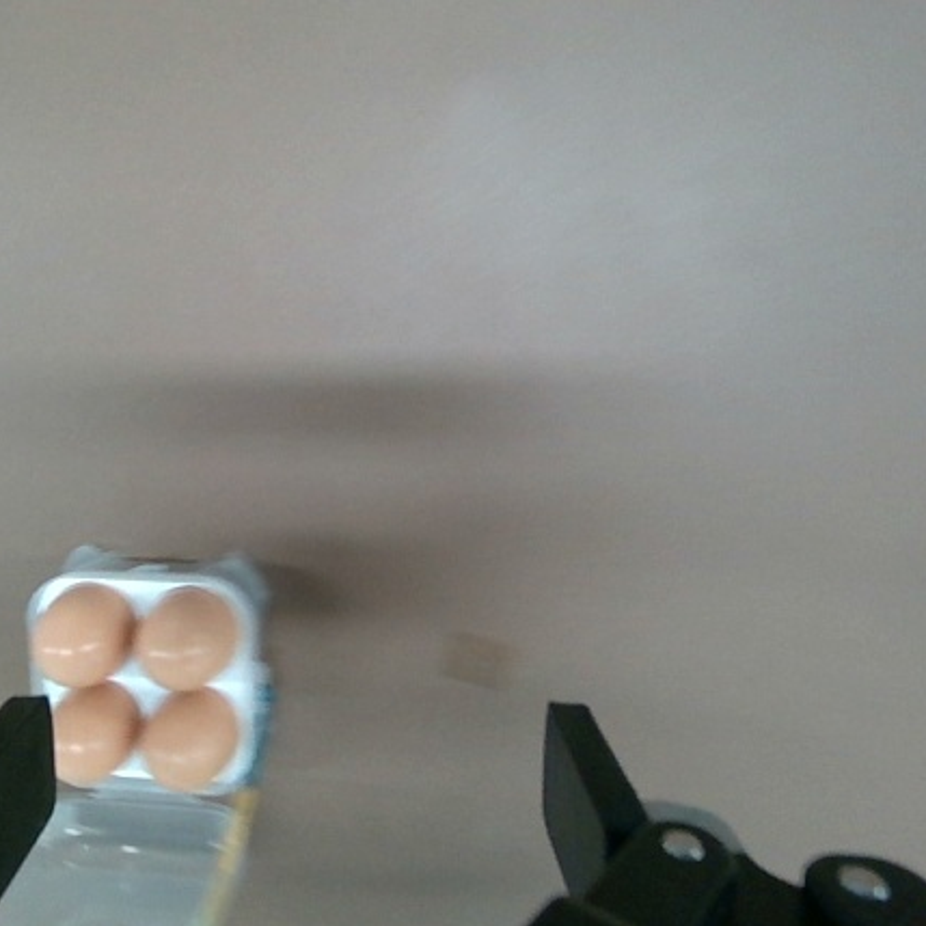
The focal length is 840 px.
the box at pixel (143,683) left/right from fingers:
8 centimeters to the left
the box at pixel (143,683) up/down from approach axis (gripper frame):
8 centimeters down
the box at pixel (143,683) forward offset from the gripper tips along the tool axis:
20 centimeters
